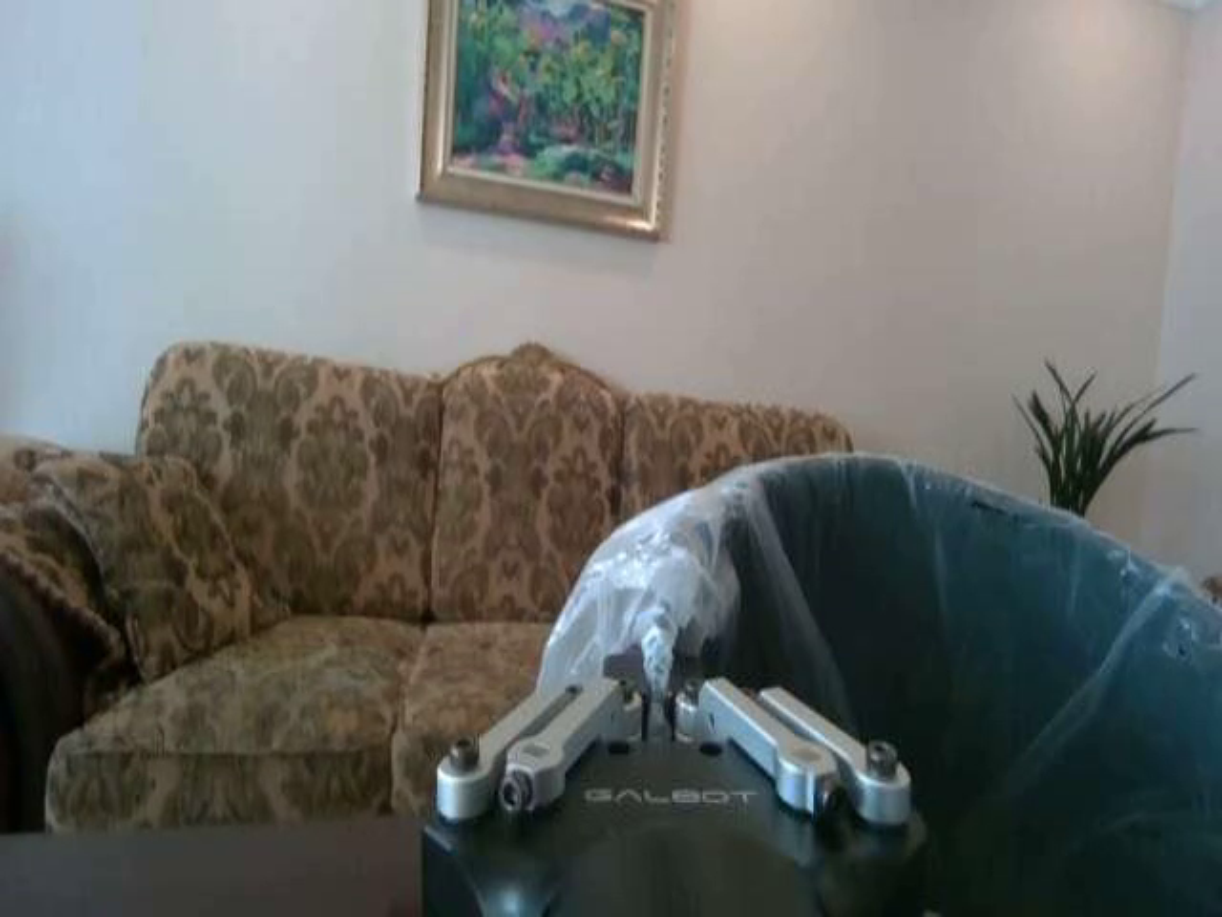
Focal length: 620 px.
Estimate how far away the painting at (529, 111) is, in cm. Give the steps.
Physical size ≈ 80.0 cm
Edge pixels: (425, 106), (668, 119)
Apparent size = sqrt((668 - 425)^2 + (119 - 106)^2) = 243 px
Depth = focal length * physical size / apparent size = 620 * 80.0 / 243 = 204.1 cm
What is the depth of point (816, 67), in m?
2.252
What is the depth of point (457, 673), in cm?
132.4
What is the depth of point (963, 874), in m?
0.270
